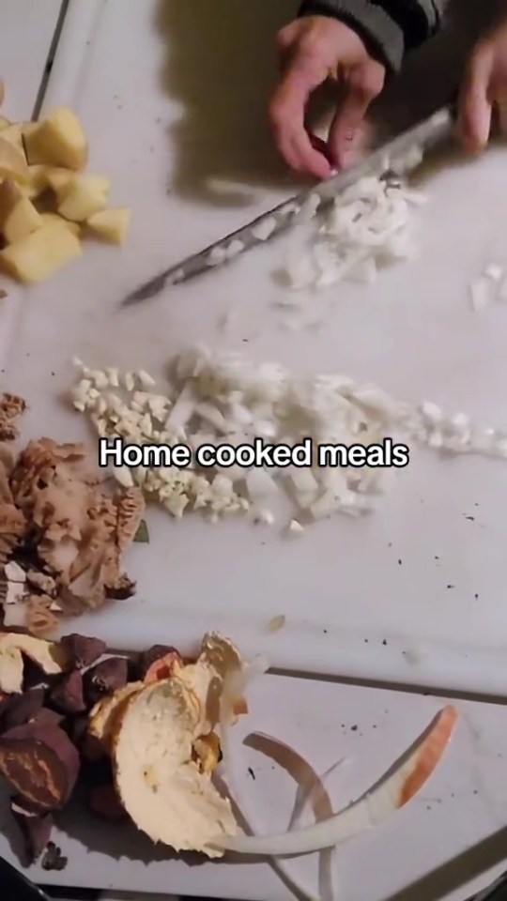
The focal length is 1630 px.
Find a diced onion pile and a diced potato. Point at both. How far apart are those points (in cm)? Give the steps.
Diced onion pile: pixel (357, 235), depth: about 87.8 cm
Diced potato: pixel (57, 141), depth: about 90.9 cm
Difference in the image plane: about 17.5 cm
Depth difference = 90.9 - 87.8 = 3.1 cm
Straight-line distance = sqrt(difference in the image plane^2 + depth difference^2) = sqrt(17.5^2 + 3.1^2) = 17.8 cm
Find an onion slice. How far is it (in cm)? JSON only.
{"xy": [364, 805], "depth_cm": 78.2}
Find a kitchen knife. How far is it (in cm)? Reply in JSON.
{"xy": [302, 205], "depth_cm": 89.2}
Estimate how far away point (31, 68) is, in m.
0.960
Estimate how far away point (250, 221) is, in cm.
90.4
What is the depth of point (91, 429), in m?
0.863
